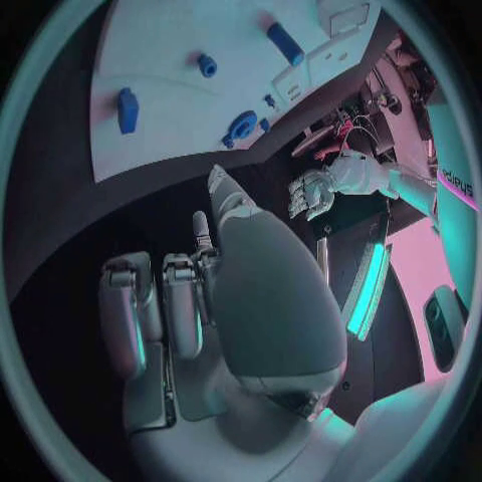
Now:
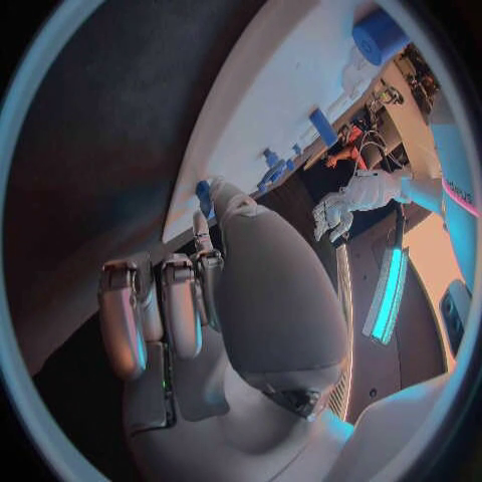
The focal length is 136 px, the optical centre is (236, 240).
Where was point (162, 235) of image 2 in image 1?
[92, 170]
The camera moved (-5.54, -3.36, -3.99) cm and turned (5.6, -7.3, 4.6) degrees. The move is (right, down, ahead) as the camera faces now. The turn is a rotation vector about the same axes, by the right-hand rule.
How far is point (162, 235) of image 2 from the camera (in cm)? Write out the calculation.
In image 1: (92, 170)
Lens distortion: too large to triangulate
Depth ≈ 15.5 cm
